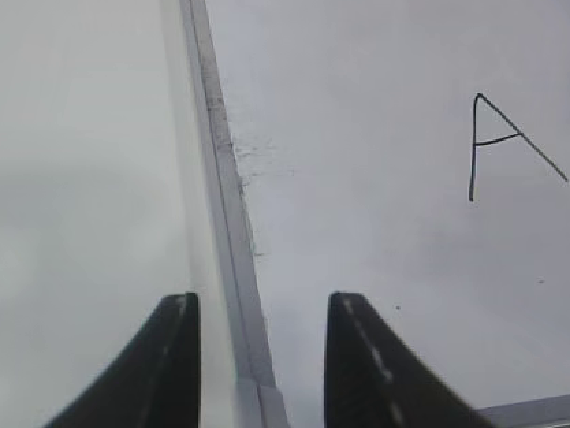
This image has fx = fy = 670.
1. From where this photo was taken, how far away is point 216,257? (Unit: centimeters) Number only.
36
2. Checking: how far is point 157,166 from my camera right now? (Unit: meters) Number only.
0.40
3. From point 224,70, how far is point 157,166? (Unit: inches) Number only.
3
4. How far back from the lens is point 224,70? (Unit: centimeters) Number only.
44
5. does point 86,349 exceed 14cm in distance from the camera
Yes
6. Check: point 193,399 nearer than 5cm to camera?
No
